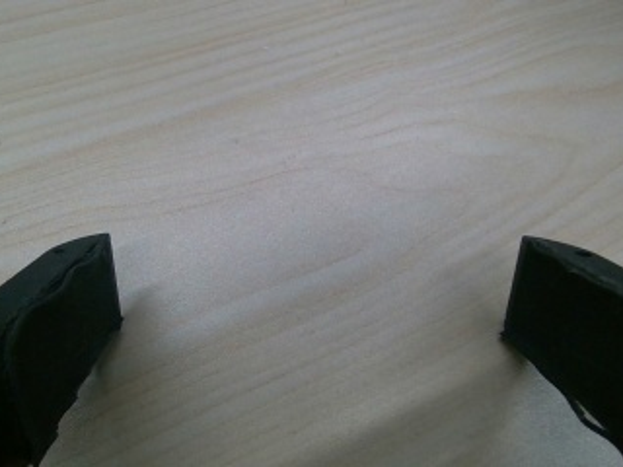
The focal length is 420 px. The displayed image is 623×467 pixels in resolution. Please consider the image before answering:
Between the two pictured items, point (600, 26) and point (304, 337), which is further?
point (600, 26)

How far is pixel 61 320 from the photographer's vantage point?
0.065 meters

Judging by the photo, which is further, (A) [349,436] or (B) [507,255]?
(B) [507,255]

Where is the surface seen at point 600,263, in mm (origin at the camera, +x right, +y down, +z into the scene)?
(48, 5, 74)

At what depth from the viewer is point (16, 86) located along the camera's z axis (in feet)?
0.409

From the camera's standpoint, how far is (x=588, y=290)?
0.231 ft

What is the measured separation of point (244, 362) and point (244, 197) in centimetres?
4.3

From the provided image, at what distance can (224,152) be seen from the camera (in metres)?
0.118

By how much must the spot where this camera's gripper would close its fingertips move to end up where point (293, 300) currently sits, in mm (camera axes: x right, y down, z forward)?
(-4, 8, -14)

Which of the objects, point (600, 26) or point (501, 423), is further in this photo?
point (600, 26)

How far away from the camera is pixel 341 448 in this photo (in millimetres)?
87

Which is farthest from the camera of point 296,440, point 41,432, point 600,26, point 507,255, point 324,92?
point 600,26

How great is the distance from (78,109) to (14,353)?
0.092m

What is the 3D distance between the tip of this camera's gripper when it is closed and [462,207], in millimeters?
43

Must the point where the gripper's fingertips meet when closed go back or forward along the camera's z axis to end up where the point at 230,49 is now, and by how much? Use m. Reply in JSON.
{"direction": "forward", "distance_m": 0.023}

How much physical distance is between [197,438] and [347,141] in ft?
0.280

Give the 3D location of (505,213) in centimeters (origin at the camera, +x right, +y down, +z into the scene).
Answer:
(5.0, -0.5, 11.5)

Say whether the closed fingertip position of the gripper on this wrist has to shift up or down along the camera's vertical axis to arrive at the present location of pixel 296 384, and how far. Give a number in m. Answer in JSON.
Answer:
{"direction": "down", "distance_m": 0.025}

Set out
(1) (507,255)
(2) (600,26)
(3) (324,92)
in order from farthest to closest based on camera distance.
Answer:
(2) (600,26), (3) (324,92), (1) (507,255)

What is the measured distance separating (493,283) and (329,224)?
0.137ft

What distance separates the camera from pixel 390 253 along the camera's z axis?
0.107 m

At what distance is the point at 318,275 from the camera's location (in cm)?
10.3

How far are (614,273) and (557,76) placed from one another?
9.3 centimetres

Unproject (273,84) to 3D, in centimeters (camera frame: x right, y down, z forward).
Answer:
(-1.2, -4.6, 13.1)

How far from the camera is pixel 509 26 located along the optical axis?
15.0 cm

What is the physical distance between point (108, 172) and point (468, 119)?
0.345 feet

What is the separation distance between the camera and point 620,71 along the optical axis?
14.3 cm
